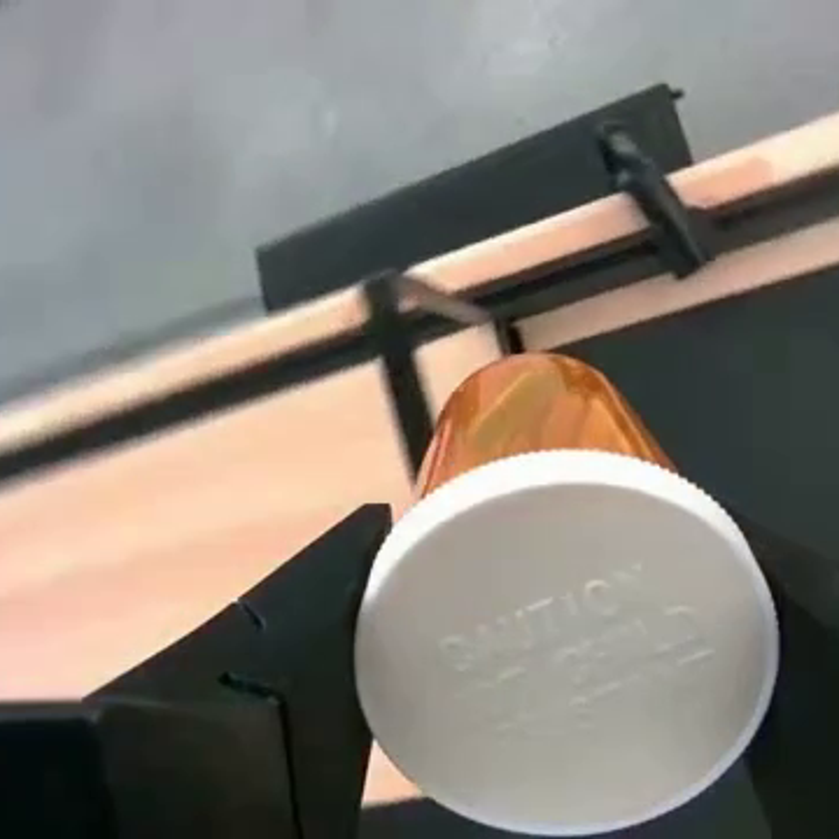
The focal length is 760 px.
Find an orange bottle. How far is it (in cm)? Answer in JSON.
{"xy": [551, 581], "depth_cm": 7.6}
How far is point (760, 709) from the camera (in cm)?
8.0
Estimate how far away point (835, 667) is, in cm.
6.9
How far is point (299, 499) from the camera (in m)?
0.355
